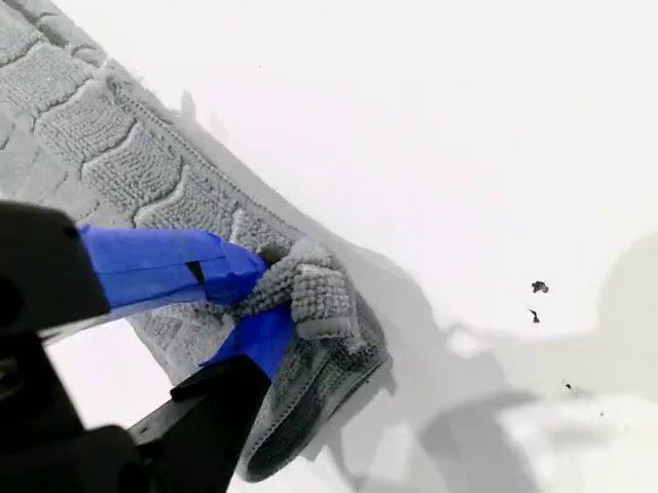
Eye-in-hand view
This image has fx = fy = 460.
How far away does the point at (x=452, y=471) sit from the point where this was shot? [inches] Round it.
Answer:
It's roughly 6 in from the lens.
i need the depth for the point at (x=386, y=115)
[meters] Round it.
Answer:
Maybe 0.14 m.
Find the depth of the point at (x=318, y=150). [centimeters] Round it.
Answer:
The camera is 15 cm from the point at (x=318, y=150).
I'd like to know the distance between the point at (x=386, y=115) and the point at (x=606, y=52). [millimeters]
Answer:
The distance is about 57 mm.
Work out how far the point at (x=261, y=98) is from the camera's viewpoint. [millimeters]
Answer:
About 153 mm.
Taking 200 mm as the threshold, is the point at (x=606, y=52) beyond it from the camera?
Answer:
no
